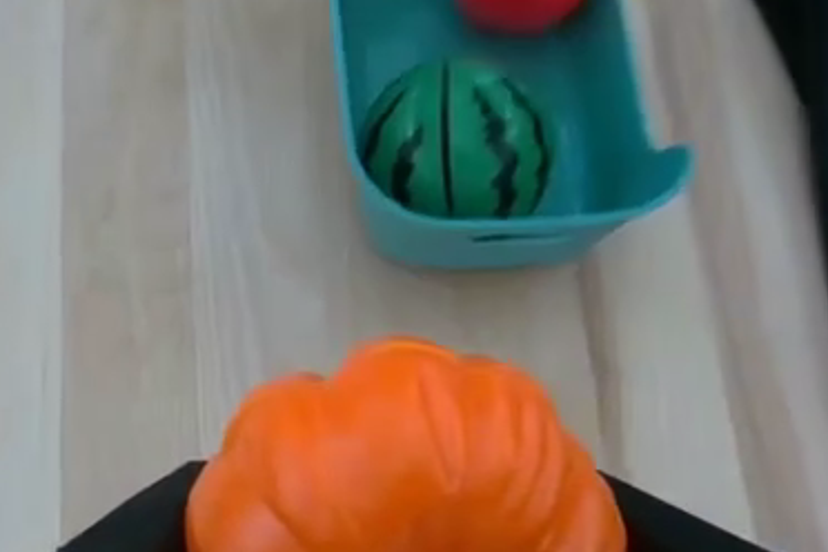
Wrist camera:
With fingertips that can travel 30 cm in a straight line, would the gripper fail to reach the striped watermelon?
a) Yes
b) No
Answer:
b) No
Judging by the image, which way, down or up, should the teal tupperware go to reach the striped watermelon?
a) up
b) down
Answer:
b) down
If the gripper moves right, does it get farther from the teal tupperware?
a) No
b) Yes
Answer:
a) No
